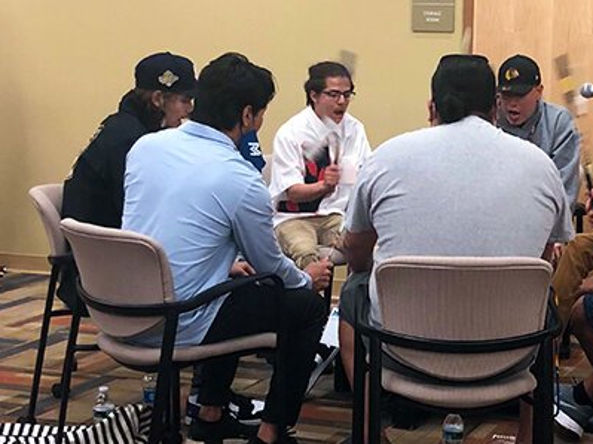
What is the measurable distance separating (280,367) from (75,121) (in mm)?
3655

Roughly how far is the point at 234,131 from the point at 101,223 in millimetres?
786

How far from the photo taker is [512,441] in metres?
3.85

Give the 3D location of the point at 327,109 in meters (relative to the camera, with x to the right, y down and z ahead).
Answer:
(0.12, -0.45, 4.78)

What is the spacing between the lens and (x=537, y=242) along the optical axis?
3061 mm

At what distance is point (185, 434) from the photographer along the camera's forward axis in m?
3.91

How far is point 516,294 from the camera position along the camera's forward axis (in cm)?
282

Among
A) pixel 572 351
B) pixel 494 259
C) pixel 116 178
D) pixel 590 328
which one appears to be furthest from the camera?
pixel 572 351

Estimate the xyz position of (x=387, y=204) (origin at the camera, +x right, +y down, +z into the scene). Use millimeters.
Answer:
(235, -46, 3103)

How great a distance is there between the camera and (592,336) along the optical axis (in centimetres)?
342

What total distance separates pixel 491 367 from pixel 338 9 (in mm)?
3518

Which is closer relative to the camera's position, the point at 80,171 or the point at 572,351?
the point at 80,171

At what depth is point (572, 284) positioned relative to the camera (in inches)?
181

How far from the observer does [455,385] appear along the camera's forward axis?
2925mm

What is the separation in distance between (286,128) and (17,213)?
2708 millimetres

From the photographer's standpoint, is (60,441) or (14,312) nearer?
(60,441)

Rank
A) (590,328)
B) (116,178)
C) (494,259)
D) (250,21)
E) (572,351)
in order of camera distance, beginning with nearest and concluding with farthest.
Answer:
(494,259) → (590,328) → (116,178) → (572,351) → (250,21)

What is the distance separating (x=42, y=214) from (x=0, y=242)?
127 inches

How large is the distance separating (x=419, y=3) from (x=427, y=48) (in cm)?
22

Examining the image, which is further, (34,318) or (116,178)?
(34,318)

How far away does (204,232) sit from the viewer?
3385mm

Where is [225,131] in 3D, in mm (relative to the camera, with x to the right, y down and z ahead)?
(-205, -262, 3505)

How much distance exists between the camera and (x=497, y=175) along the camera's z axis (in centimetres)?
304
